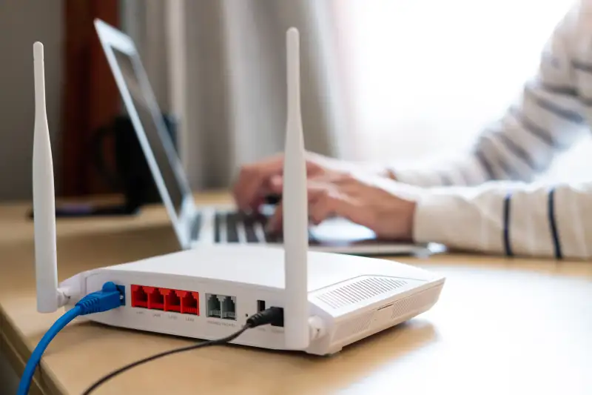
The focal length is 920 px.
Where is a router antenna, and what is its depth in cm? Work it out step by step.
Location: (295, 207)
Opposite edges: (293, 27), (297, 347)
Apparent span = sqrt((297 - 293)^2 + (347 - 27)^2) = 320 px
Physical span ≈ 16.8 cm
Depth = focal length * physical span / apparent span = 920 * 16.8 / 320 = 48.3 cm
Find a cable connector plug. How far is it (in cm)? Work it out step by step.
Location: (102, 299)
Opposite edges: (79, 308), (124, 291)
Apparent span = sqrt((124 - 79)^2 + (308 - 291)^2) = 48 px
Physical span ≈ 3.0 cm
Depth = focal length * physical span / apparent span = 920 * 3.0 / 48 = 57.5 cm
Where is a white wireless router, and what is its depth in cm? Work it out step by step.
Location: (237, 271)
Opposite edges: (36, 230), (433, 304)
Apparent span = sqrt((433 - 36)^2 + (304 - 230)^2) = 404 px
Physical span ≈ 24.6 cm
Depth = focal length * physical span / apparent span = 920 * 24.6 / 404 = 56.0 cm
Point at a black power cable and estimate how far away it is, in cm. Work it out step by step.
Location: (250, 324)
Opposite edges: (83, 393), (283, 312)
Apparent span = sqrt((283 - 83)^2 + (393 - 312)^2) = 216 px
Physical span ≈ 12.2 cm
Depth = focal length * physical span / apparent span = 920 * 12.2 / 216 = 52.0 cm
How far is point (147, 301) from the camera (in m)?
0.573
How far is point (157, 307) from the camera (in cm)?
56.8
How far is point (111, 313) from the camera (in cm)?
58.3
